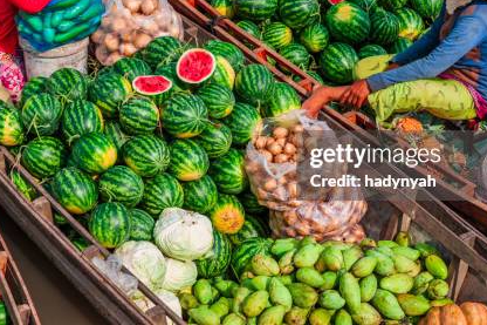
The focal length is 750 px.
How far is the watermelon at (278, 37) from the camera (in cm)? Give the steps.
Endpoints: (262, 35), (293, 35)
True size ~ 23.6 cm
Apparent size = 293 - 262 = 31 px
Depth = focal length * true size / apparent size = 750 * 23.6 / 31 = 571.0 cm
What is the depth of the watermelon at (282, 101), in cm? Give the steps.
Endpoints: (264, 101), (301, 101)
True size ~ 23.9 cm
Apparent size = 301 - 264 = 37 px
Depth = focal length * true size / apparent size = 750 * 23.9 / 37 = 484.5 cm
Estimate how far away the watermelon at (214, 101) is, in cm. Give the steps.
Endpoints: (198, 95), (234, 95)
True size ~ 22.8 cm
Apparent size = 234 - 198 = 36 px
Depth = focal length * true size / apparent size = 750 * 22.8 / 36 = 475.0 cm
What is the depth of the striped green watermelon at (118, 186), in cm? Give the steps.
Endpoints: (97, 186), (144, 186)
True size ~ 27.1 cm
Apparent size = 144 - 97 = 47 px
Depth = focal length * true size / apparent size = 750 * 27.1 / 47 = 432.4 cm
